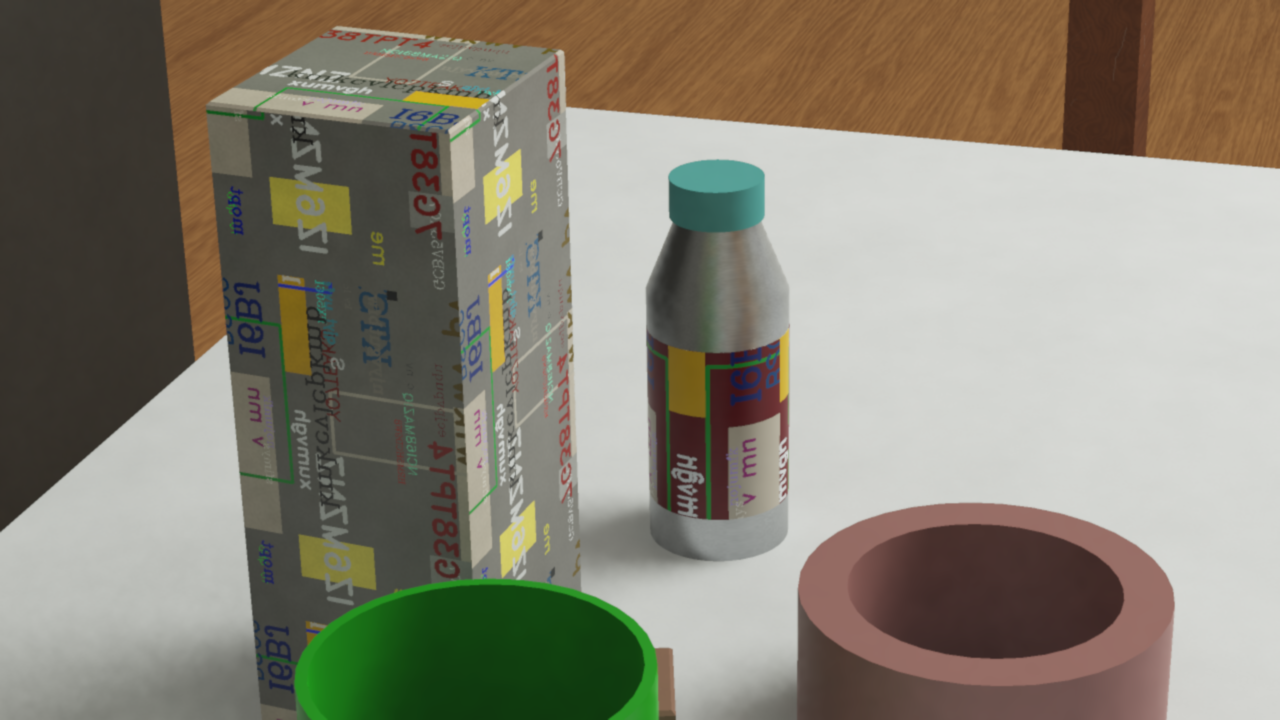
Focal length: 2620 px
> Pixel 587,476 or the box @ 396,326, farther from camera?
The more distant is pixel 587,476.
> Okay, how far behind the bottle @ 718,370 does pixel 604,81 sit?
Just about 132.8 inches.
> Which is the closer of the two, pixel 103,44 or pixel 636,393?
The nearer one is pixel 636,393.
